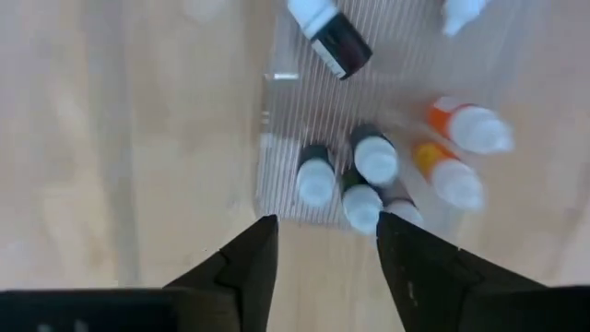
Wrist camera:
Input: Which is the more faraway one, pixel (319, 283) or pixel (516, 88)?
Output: pixel (319, 283)
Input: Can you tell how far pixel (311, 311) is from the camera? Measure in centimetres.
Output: 21.6
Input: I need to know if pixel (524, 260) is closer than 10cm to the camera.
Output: no
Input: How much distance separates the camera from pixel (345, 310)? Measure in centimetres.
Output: 21.4
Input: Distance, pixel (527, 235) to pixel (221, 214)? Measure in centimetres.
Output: 18.8
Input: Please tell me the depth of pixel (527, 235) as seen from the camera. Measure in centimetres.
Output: 18.0
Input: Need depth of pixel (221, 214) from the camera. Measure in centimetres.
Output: 18.7
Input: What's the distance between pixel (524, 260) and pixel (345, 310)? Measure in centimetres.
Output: 12.1
